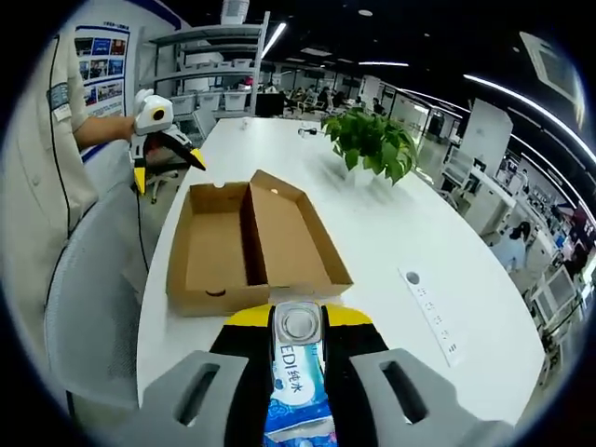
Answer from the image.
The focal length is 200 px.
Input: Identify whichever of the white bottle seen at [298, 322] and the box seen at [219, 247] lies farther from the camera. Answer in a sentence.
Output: Comparing the white bottle seen at [298, 322] with the box seen at [219, 247], the object at greater depth is the box.
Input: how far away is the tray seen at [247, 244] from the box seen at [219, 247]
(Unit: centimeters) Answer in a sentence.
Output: The distance of the box seen at [219, 247] from the tray seen at [247, 244] is about 6cm.
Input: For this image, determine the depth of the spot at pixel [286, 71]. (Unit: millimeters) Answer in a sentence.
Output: Looking through the camera, the spot at pixel [286, 71] is about 5201mm away.
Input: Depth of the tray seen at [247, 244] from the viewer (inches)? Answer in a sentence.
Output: The distance from the camera to the tray seen at [247, 244] is 17in.
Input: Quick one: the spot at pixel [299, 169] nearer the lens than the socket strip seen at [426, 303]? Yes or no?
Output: No
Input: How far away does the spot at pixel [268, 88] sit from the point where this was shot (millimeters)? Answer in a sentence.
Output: The spot at pixel [268, 88] sits 4961mm from the camera.
